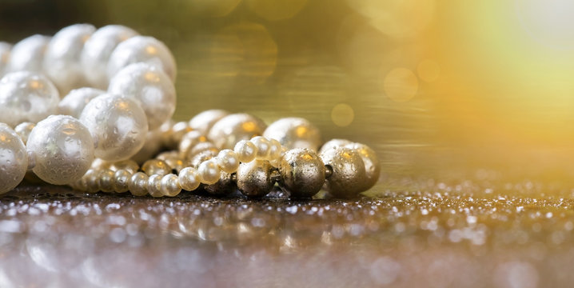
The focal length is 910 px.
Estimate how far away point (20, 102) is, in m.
0.161
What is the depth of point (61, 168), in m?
0.148
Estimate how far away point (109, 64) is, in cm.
17.4
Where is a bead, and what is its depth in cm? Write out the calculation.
Position in the image: (61, 149)
Edge pixels: (54, 115), (66, 183)
Span in the image = sqrt((66 - 54)^2 + (183 - 115)^2) = 69 px
Real span ≈ 1.1 cm
Depth = focal length * real span / span in the image = 910 * 1.1 / 69 = 14.5 cm
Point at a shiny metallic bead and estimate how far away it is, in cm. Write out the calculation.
Position in the image: (235, 130)
Edge pixels: (207, 138), (263, 122)
Span in the image = sqrt((263 - 207)^2 + (138 - 122)^2) = 58 px
Real span ≈ 1.1 cm
Depth = focal length * real span / span in the image = 910 * 1.1 / 58 = 17.3 cm
